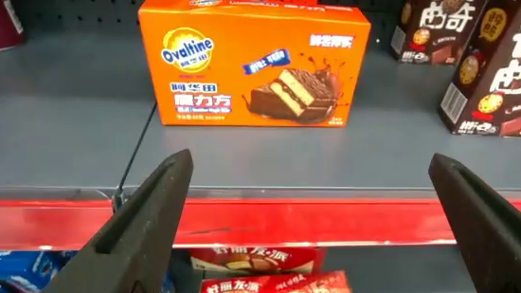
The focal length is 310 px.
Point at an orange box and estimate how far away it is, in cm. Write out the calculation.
Pixel: (255, 62)
Opposite edges: (149, 62), (360, 64)
Span in pixels = sqrt((360 - 149)^2 + (64 - 62)^2) = 211 px
Real span: about 17.2 cm
Distance from the camera = focal length * real span / span in pixels = 310 * 17.2 / 211 = 25.3 cm
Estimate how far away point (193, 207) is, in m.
0.23
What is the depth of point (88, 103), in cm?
30.6
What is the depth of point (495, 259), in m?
0.08
